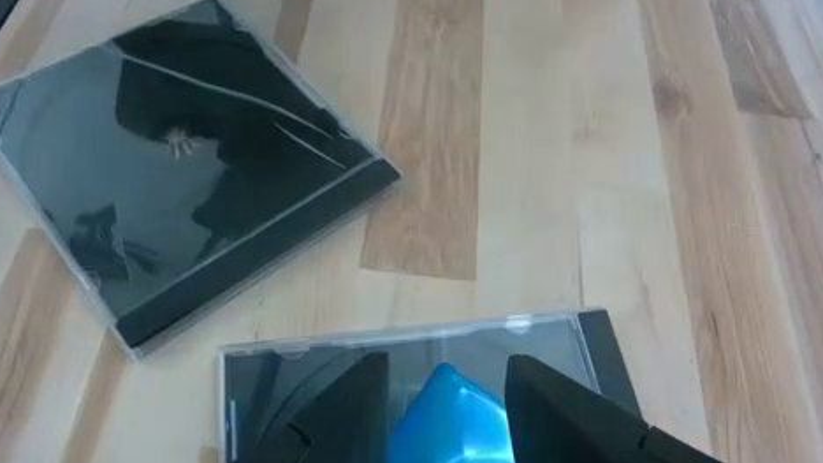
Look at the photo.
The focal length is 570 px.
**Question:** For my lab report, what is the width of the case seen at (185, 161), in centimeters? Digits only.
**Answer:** 12.8

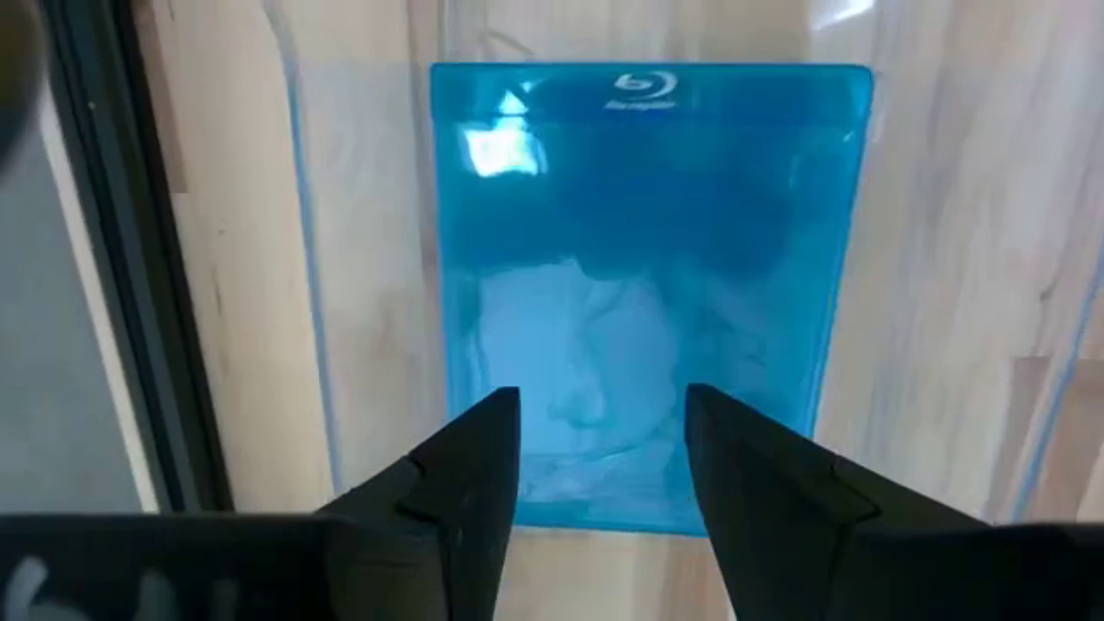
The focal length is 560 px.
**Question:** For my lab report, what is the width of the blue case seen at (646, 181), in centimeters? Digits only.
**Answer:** 14.1

